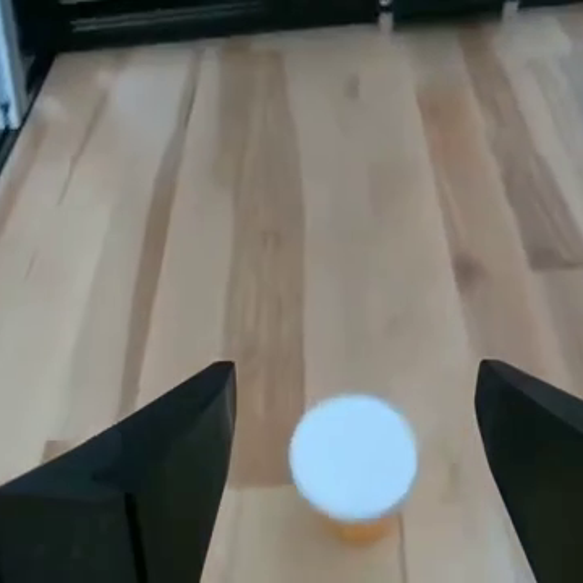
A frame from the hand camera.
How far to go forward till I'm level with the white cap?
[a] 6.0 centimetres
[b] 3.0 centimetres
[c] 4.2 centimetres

a

